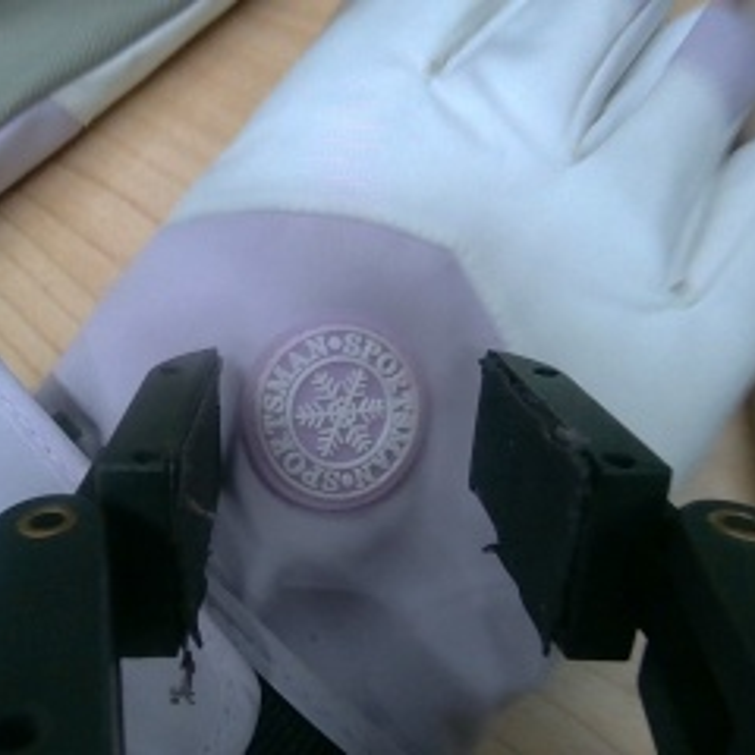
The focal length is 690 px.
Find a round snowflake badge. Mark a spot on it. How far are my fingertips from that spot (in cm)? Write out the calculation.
Where the fingertips would meet: at (336, 416), depth ≈ 11.2 cm
Round snowflake badge: at (338, 413), depth ≈ 9.3 cm
Forward = object depth - fingertip depth = 9.3 - 11.2 = -1.9 cm
Right of the fingertips ≈ -0.1 cm
Down from the fingertips ≈ -0.2 cm
Distance = √(forward² + right² + down²) = √((-1.9)² + (-0.1)² + (-0.2)²) = 1.9 cm
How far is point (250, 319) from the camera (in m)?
0.10
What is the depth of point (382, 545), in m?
0.09
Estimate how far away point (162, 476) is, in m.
0.07
